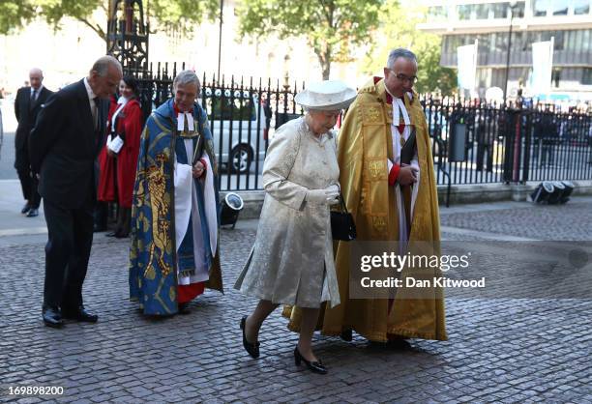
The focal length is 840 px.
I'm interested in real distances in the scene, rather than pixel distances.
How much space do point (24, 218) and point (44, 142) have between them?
516 cm

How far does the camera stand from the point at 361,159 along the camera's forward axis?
18.2 feet

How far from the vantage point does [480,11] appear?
79562mm

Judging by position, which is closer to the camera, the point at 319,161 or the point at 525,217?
the point at 319,161

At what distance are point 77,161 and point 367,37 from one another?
34.1 meters

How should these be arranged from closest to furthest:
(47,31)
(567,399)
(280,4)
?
(567,399), (280,4), (47,31)

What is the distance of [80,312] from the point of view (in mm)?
5969

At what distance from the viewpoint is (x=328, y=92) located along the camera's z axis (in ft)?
15.9

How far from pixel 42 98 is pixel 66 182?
5039mm

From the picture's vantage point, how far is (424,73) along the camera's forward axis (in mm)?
77750

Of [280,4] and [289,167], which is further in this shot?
[280,4]

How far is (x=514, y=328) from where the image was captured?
21.0 feet

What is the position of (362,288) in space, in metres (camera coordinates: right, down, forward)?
(0.43, 0.57, 5.50)

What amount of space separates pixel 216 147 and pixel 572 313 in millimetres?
9276

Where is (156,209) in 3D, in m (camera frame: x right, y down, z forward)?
(-1.05, 0.05, 6.35)

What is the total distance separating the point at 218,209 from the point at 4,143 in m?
18.6

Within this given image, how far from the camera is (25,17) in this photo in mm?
33281

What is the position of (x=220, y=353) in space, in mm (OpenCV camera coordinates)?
(-486, 969, 5391)

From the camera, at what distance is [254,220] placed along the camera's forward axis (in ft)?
37.8

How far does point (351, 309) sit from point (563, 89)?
231ft

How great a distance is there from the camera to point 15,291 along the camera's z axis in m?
6.77

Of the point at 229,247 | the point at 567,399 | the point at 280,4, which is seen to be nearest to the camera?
the point at 567,399

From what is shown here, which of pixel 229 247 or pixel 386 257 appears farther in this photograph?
pixel 229 247
